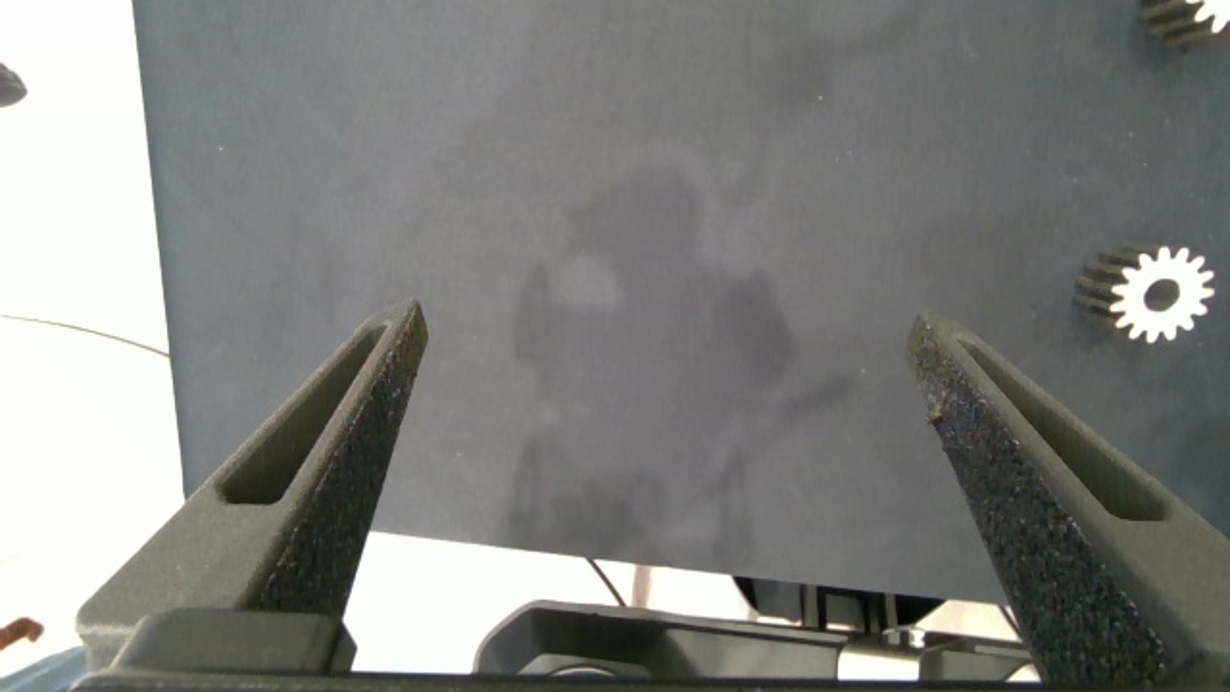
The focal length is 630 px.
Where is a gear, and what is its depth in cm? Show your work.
Position in the image: (1125, 285)
Opposite edges: (1145, 247), (1145, 339)
Size in the image = 339 − 247 = 92 px
True size ≈ 4.2 cm
Depth = focal length × true size ÷ size in the image = 630 × 4.2 ÷ 92 = 28.8 cm
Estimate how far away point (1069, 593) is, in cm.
7.8
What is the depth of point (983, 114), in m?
0.284
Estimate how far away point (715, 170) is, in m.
0.296
